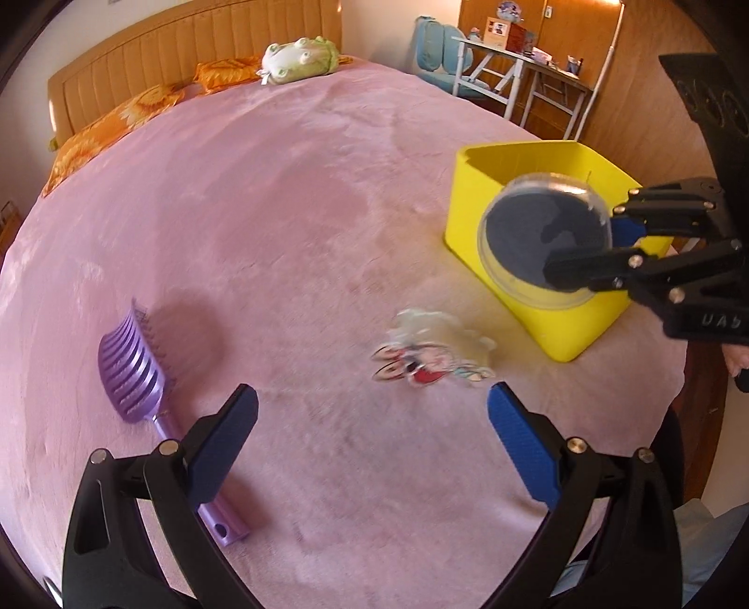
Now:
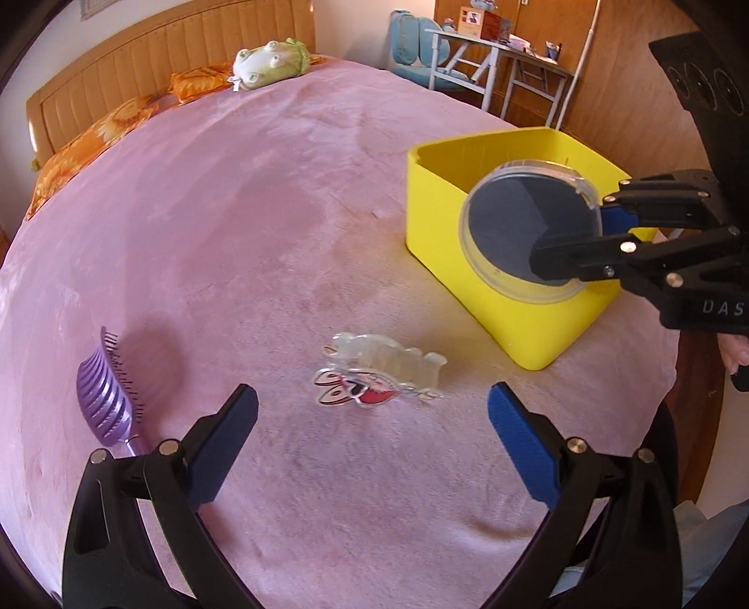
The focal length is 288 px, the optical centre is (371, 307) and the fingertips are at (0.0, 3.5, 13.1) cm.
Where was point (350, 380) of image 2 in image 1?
[409, 356]
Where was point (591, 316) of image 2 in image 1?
[611, 317]
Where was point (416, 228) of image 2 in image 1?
[457, 224]
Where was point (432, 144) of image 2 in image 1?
[479, 147]
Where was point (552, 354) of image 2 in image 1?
[577, 349]
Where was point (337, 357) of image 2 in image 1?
[395, 335]
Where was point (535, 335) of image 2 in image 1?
[559, 332]
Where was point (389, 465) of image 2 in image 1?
[439, 444]
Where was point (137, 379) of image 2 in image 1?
[170, 353]
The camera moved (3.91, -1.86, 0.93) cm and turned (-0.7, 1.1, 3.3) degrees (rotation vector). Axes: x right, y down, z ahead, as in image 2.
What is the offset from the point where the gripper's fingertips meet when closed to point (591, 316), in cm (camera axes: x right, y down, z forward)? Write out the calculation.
Match in image 1: (611, 317)
Lens distortion: too large to triangulate
Depth by eye ≈ 16.2 cm
Right of the camera ≈ 15.8 cm
Down from the camera ≈ 0.6 cm
Offset = (right, down, depth) − fingertips = (15.8, 0.6, 16.2) − (0.0, 3.5, 13.1) = (15.8, -2.9, 3.1) cm
Between the fingers? no
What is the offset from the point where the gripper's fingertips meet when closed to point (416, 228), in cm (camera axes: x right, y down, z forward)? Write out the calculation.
Match in image 1: (457, 224)
Lens distortion: too large to triangulate
Depth by eye ≈ 29.0 cm
Right of the camera ≈ 4.6 cm
Down from the camera ≈ -8.3 cm
Offset = (right, down, depth) − fingertips = (4.6, -8.3, 29.0) − (0.0, 3.5, 13.1) = (4.6, -11.8, 15.9) cm
Between the fingers? no
